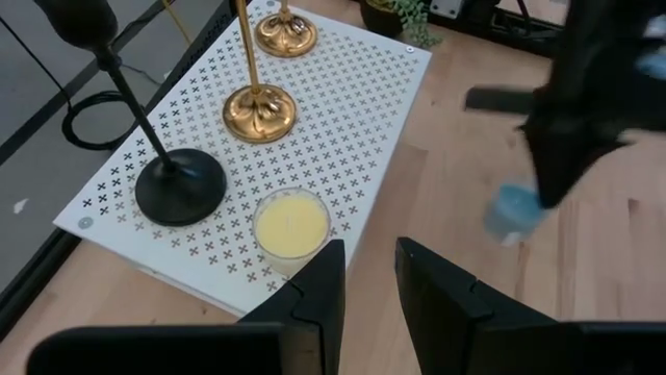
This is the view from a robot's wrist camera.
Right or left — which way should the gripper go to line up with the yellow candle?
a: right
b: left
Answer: b
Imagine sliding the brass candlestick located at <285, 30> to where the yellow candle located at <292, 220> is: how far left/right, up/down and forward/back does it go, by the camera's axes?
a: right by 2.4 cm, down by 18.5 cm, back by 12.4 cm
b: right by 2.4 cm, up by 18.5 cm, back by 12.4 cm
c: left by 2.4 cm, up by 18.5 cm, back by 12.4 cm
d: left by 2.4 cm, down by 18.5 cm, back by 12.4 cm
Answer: a
